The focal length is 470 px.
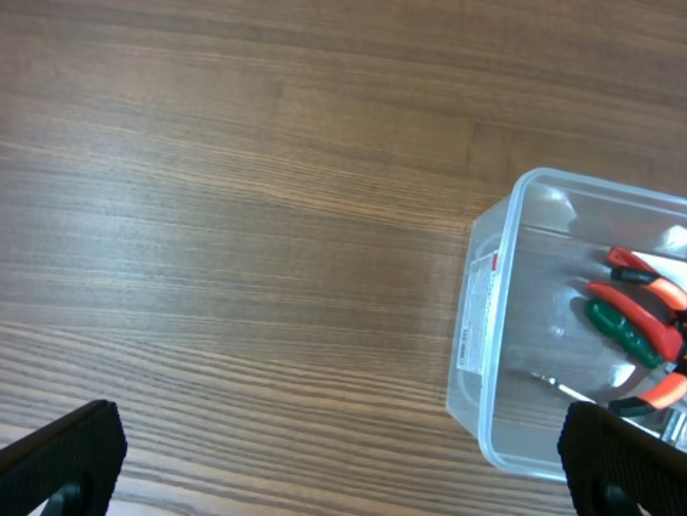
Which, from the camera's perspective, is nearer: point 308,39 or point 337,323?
point 337,323

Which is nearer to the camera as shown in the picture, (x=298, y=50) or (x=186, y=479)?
(x=186, y=479)

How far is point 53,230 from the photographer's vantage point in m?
0.345

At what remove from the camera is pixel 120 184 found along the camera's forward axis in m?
0.354

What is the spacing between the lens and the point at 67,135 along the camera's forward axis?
0.355 metres

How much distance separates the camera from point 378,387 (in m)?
0.356

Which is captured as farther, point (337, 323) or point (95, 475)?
point (337, 323)

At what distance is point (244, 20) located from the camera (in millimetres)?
382

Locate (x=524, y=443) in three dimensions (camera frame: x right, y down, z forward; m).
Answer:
(0.143, 0.146, 0.363)

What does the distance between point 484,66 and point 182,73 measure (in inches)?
9.95

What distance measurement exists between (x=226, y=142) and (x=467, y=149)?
0.197 m

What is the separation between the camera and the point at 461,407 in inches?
13.70

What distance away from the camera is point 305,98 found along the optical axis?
1.243ft

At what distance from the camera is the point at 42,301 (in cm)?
33.8

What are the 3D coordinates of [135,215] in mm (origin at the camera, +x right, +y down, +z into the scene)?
(-158, -32, 353)

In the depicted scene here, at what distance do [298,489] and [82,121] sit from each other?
324 millimetres

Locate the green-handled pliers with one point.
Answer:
[620, 323]

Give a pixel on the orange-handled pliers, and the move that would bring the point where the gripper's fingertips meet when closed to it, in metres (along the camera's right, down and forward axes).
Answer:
[674,297], offset (0.257, -0.003, 0.260)

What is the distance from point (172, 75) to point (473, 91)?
9.77 inches

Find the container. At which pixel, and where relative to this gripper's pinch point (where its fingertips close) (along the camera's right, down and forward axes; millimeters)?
(481, 350), offset (86, 23, 192)
